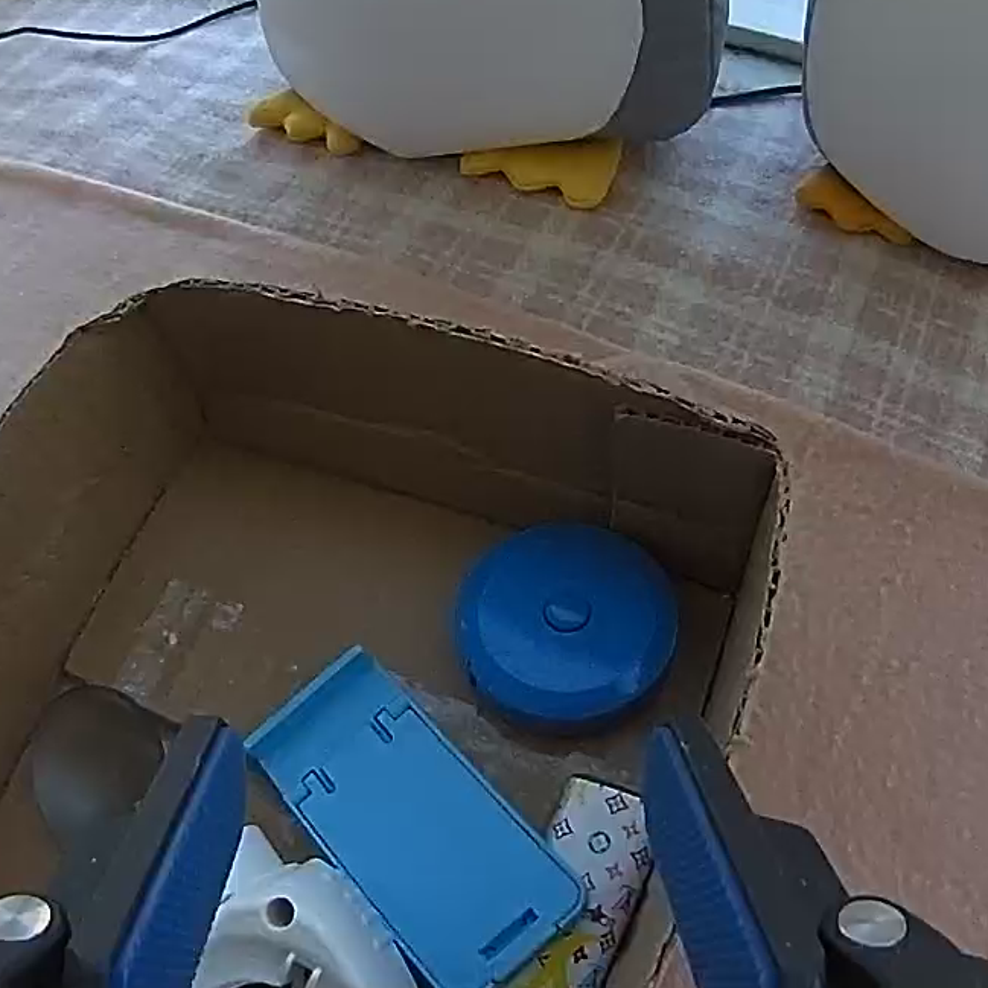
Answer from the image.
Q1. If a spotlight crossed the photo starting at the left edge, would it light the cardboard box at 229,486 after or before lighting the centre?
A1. Before

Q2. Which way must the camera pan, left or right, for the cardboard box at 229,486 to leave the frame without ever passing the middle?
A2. Right

